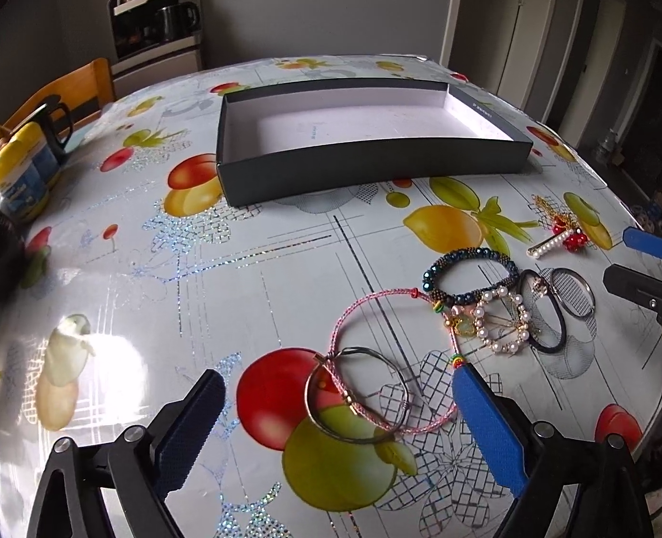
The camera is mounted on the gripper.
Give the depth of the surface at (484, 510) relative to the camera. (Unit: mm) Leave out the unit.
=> 91
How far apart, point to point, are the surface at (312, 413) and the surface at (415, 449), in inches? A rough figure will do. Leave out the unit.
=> 2
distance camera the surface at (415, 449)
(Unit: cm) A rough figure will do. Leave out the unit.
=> 11
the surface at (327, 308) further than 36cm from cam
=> No.
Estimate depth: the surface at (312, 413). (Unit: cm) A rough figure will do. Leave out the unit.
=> 12
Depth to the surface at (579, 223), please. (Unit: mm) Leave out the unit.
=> 220
